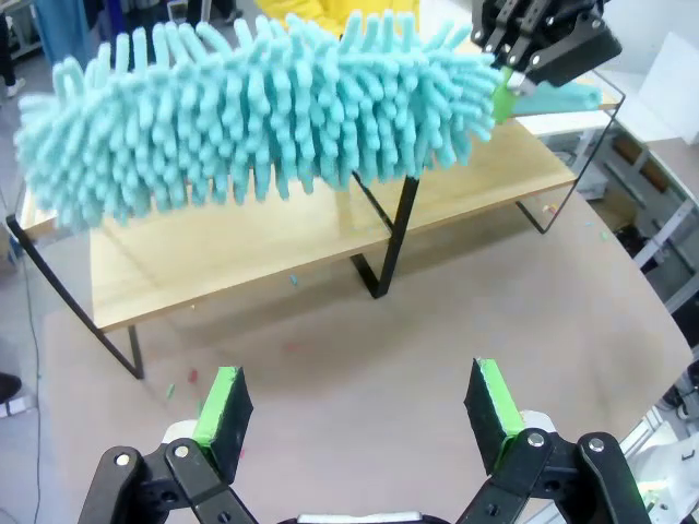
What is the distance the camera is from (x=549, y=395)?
576 millimetres

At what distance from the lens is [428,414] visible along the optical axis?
55.0 cm

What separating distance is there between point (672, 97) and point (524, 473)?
2231mm

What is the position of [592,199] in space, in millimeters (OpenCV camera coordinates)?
(1474, -416, 2070)

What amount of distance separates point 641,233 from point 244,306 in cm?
242.4

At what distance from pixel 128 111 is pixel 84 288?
1.72 meters

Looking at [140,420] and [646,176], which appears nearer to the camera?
[140,420]

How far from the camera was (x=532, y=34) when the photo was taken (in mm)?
197

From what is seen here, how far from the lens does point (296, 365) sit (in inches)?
22.68

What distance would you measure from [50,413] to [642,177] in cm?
335.3

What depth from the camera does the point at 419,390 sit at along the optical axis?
571mm

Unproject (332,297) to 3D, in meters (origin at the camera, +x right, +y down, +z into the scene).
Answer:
(-0.027, 0.049, 0.647)

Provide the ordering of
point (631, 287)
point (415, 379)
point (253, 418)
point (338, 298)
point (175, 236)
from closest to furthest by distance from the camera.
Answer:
point (175, 236)
point (253, 418)
point (415, 379)
point (338, 298)
point (631, 287)

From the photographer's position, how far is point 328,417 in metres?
0.54

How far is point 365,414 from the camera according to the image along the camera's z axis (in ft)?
1.78

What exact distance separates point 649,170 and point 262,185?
3181 millimetres

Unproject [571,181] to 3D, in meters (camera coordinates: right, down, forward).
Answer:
(0.410, -0.159, 0.641)

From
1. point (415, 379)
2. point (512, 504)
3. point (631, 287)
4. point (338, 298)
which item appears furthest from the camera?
point (631, 287)

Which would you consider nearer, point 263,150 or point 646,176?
point 263,150

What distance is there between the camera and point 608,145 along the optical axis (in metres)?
2.49

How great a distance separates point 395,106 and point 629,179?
2.92m

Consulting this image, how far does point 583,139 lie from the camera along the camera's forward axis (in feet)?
5.37

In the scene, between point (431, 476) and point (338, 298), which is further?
point (338, 298)
